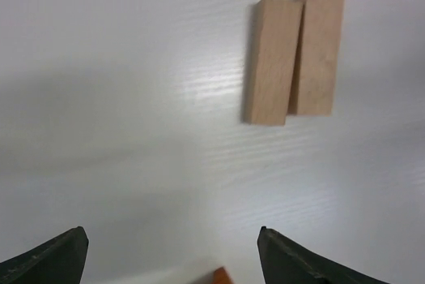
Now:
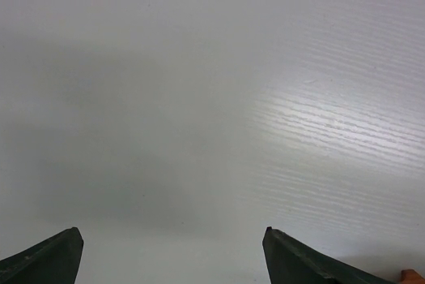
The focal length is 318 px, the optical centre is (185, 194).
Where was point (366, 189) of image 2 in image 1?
[125, 216]
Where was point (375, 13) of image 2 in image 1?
[15, 46]
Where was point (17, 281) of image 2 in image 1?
on the gripper
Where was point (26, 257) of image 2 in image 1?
on the gripper
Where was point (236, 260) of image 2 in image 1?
out of view
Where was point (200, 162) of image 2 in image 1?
out of view
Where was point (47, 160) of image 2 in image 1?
out of view
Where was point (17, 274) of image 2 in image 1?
on the gripper
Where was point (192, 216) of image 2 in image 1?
out of view
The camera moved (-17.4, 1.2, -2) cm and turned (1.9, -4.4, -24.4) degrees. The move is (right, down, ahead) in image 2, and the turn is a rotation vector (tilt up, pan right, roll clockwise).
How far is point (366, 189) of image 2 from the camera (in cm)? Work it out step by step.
In image 1: (125, 216)
Lens distortion: small
With the camera's turn undone = (125, 216) rotated by (-1.9, 4.4, 24.4) degrees = (143, 205)
Parallax in x = 143 - 366 = -223 px
Pixels from centre = 143 - 185 = -42 px
Depth = (focal length * move right - pixels from centre * move ahead) / parallax = (318 * (-17.4) - (-42) * (-2)) / (-223) = (-5533.2 - 84) / (-223) = -5617.2 / (-223) = 25.2 cm
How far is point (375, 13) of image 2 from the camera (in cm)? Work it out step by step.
In image 1: (15, 46)
Lens distortion: small
With the camera's turn undone = (15, 46) rotated by (-1.9, 4.4, 24.4) degrees = (117, 13)
Parallax in x = 117 - 375 = -258 px
Pixels from centre = 117 - 185 = -68 px
Depth = (focal length * move right - pixels from centre * move ahead) / parallax = (318 * (-17.4) - (-68) * (-2)) / (-258) = (-5533.2 - 136) / (-258) = -5669.2 / (-258) = 22.0 cm
